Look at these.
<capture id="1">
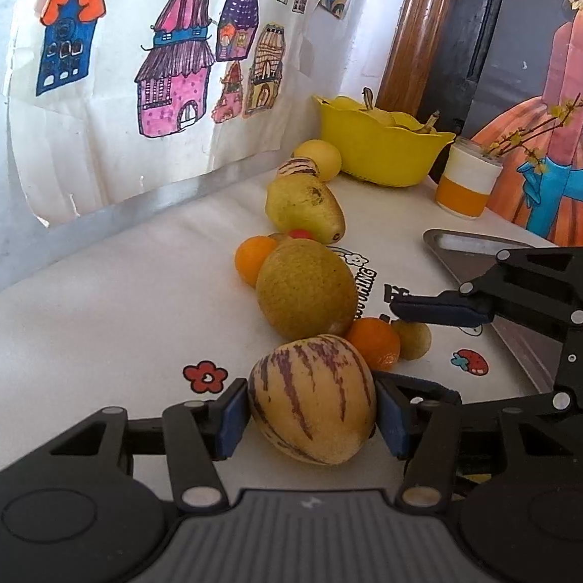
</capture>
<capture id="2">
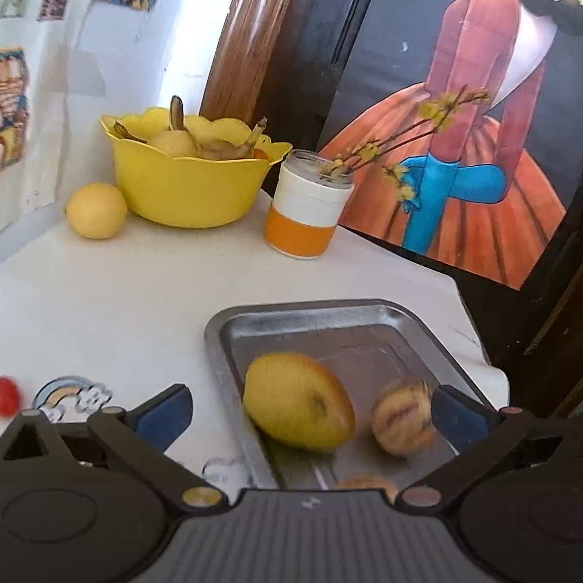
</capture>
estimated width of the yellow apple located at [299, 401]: 0.066 m
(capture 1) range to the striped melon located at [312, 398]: 0.122 m
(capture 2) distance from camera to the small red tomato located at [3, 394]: 0.149 m
